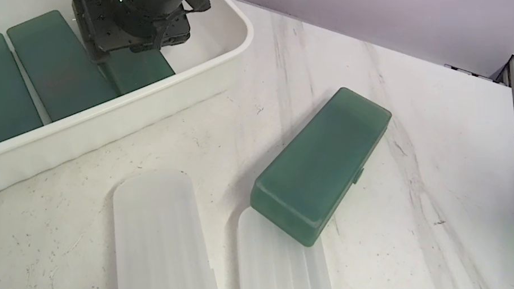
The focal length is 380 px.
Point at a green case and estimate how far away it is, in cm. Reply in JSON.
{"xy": [302, 185], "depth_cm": 34.7}
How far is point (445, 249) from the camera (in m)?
0.364
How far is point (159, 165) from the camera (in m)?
0.400
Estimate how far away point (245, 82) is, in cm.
49.7
